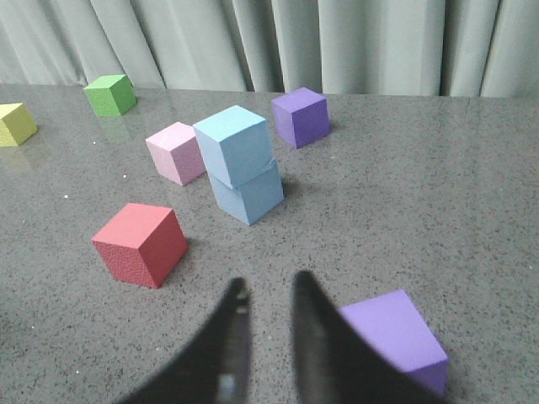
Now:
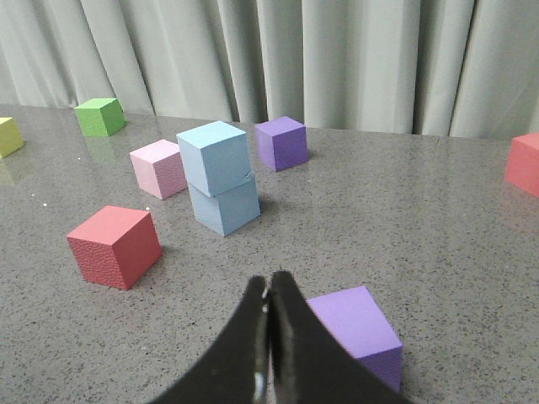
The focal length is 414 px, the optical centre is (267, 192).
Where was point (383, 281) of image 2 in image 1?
[418, 270]
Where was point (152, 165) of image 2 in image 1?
[170, 153]
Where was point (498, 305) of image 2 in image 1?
out of view
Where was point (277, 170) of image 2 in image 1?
[298, 146]
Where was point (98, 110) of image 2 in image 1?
[109, 89]
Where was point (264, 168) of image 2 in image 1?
[285, 145]
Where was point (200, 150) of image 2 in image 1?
[218, 143]
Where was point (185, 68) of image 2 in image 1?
[193, 37]
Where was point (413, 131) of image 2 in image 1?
[441, 93]
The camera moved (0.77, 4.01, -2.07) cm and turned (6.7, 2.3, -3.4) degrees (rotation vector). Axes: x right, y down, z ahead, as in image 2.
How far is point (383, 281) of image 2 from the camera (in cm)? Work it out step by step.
In image 1: (418, 270)
Lens distortion: small
Without the rotation = (418, 270) rotated by (-6.7, -2.3, 3.4) degrees = (397, 329)
Shift in y = 329 − 281 = 48 px
Pixels from centre = 329 − 192 = 137 px
Depth = (focal length × move down − pixels from centre × move ahead) / shift = (414 × 4.01 − 137 × (-2.07)) / 48 = (1660.14 − (-283.59)) / 48 = 1943.73 / 48 = 40.5 cm
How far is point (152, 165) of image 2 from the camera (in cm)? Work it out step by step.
In image 1: (170, 153)
Lens distortion: small
Without the rotation = (170, 153) rotated by (-6.7, -2.3, 3.4) degrees = (154, 195)
Shift in y = 195 − 165 = 30 px
Pixels from centre = 195 − 192 = 3 px
Depth = (focal length × move down − pixels from centre × move ahead) / shift = (414 × 4.01 − 3 × (-2.07)) / 30 = (1660.14 − (-6.21)) / 30 = 1666.35 / 30 = 55.5 cm
